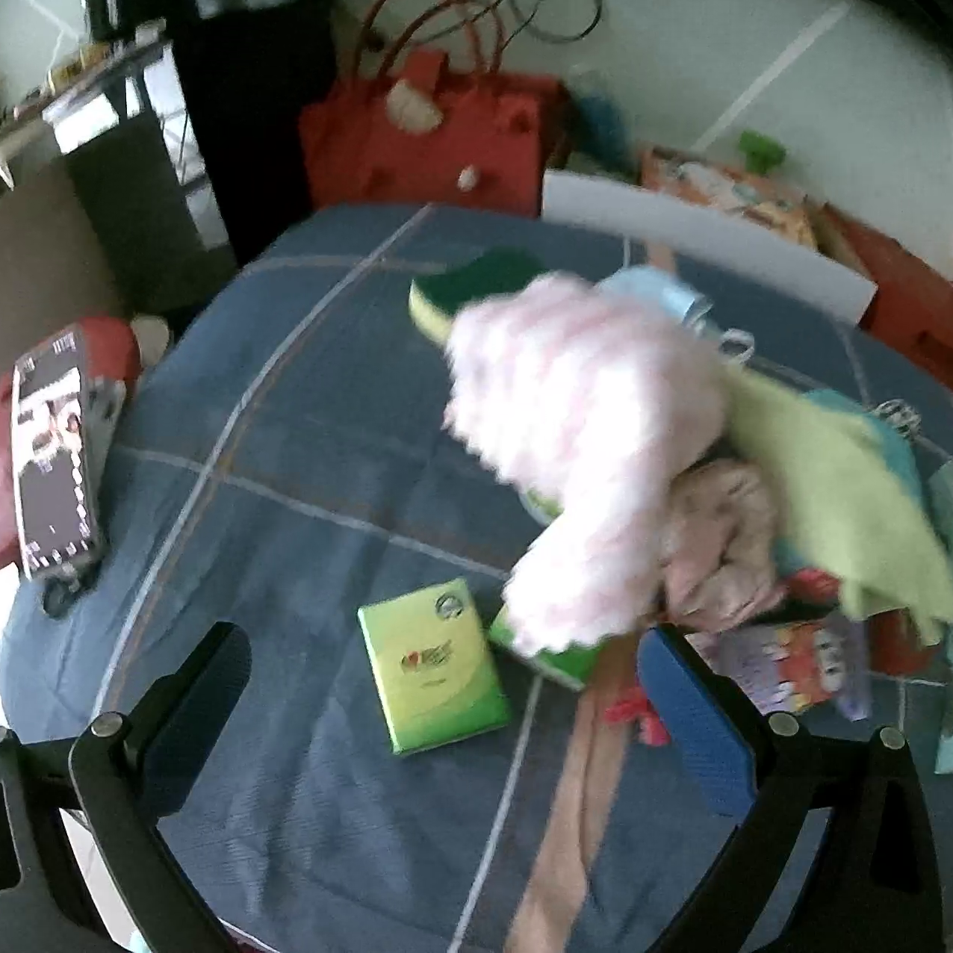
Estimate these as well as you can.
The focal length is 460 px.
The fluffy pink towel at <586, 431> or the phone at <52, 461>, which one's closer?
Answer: The fluffy pink towel sits closer.
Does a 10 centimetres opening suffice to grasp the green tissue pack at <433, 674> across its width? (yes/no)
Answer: yes
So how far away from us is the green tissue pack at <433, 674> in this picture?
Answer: Its depth is about 16.7 centimetres.
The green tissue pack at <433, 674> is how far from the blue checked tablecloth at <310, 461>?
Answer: About 13.3 centimetres.
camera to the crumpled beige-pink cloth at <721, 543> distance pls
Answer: Maybe 16.8 centimetres.
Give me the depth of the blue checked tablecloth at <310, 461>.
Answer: The blue checked tablecloth at <310, 461> sits about 24.1 centimetres away.
